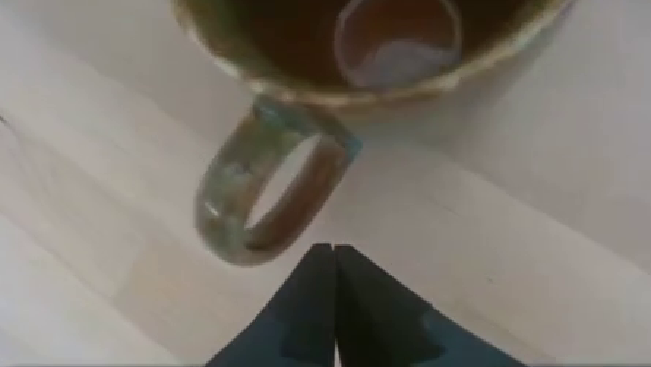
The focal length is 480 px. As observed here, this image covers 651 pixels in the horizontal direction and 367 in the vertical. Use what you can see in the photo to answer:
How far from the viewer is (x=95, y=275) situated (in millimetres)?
248

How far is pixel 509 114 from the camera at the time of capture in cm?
21.0

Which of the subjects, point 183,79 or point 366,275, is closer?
point 366,275

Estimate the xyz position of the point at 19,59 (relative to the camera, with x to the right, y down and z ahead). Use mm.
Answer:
(-182, -74, 269)

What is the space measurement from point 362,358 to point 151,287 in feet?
0.605

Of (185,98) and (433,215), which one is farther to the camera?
(185,98)

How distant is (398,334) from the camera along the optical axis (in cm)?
6.7

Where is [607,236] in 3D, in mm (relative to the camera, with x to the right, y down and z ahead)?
(115, 22, 199)

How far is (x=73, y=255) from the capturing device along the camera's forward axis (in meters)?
0.252

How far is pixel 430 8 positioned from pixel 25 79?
0.756ft

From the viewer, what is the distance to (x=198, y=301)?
0.770 feet

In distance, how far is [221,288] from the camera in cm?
23.3

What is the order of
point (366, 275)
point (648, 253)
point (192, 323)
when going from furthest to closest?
point (192, 323), point (648, 253), point (366, 275)

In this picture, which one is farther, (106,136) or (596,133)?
(106,136)

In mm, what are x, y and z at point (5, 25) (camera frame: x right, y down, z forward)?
(-194, -96, 273)

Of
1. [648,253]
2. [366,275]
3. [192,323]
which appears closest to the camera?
[366,275]

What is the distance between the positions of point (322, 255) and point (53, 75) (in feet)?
0.792

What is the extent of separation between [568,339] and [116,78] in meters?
0.253

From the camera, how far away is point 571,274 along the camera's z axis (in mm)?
201

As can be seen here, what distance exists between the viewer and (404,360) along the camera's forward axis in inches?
2.52

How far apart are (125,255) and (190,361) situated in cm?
6.6

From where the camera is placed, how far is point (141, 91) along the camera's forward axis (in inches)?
9.80
